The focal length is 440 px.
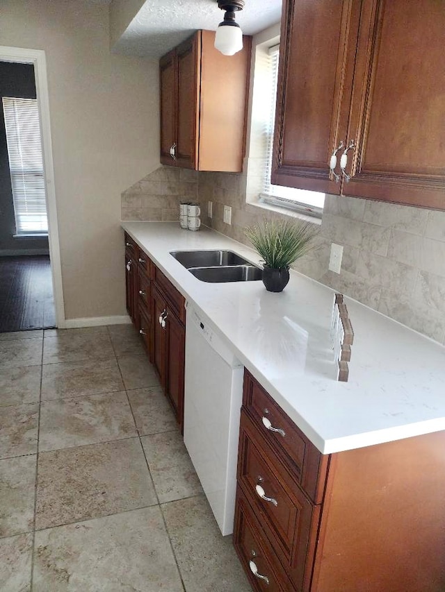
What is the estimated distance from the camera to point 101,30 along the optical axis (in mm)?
3176

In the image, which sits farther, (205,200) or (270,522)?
(205,200)

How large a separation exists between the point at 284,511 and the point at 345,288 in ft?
3.39

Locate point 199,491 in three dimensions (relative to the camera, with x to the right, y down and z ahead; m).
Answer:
(-0.11, 0.88, 2.00)

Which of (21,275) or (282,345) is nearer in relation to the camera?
(282,345)

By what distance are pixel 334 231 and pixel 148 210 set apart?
6.77 feet

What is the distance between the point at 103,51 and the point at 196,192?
1225 mm

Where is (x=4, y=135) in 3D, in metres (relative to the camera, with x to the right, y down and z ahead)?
(-2.89, -2.13, 5.89)

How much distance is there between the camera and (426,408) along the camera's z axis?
1083 mm

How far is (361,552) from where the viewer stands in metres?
1.12

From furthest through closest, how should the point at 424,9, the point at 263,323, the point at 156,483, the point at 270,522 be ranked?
1. the point at 156,483
2. the point at 263,323
3. the point at 270,522
4. the point at 424,9

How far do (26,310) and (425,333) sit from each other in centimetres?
364

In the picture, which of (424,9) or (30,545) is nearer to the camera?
(424,9)

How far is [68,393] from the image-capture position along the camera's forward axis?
108 inches

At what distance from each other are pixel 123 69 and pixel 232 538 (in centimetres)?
317

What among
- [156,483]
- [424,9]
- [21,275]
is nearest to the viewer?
[424,9]

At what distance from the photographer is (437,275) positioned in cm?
145

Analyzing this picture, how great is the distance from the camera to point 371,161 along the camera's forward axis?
1.25 meters

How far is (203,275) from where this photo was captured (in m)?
2.41

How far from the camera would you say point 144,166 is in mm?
3564

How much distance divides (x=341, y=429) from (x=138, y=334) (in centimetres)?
278

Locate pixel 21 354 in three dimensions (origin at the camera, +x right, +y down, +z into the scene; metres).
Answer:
(-1.47, 0.43, 3.24)

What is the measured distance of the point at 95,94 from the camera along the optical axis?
3301mm
